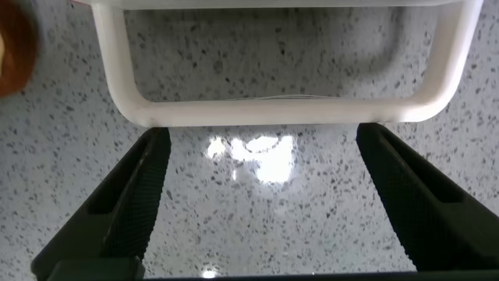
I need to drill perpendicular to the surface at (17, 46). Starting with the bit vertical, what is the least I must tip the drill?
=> 87 deg.
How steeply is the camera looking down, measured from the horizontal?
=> 69 deg.
